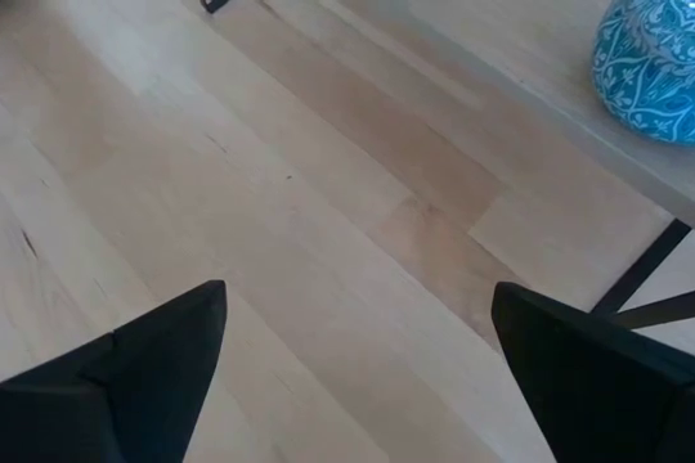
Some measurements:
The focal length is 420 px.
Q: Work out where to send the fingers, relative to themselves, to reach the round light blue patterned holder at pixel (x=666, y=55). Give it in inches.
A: right: 3.3, then up: 2.4, then forward: 1.1
